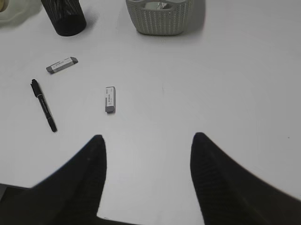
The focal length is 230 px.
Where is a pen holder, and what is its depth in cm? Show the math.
Position in the image: (64, 16)
Edge pixels: (50, 20), (81, 9)
Span in the image = √((81 - 50)² + (20 - 9)²) = 33 px
Physical span ≈ 7.4 cm
Distance from the camera = focal length × physical span / span in the image = 230 × 7.4 / 33 = 51.6 cm
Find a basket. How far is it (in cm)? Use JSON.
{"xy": [162, 19], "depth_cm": 47.7}
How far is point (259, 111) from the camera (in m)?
0.392
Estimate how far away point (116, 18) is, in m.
0.575
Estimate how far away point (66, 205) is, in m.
0.066
